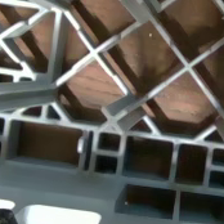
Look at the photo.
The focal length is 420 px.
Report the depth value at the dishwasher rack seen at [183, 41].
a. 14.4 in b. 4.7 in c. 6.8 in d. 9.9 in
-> d
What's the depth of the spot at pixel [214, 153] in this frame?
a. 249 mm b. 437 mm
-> a
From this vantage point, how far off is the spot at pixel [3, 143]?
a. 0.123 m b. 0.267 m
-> b
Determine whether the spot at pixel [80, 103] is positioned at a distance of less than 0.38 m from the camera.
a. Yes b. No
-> a
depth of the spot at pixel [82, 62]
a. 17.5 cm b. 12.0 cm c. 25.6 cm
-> c
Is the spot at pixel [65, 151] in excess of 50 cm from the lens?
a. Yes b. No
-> b
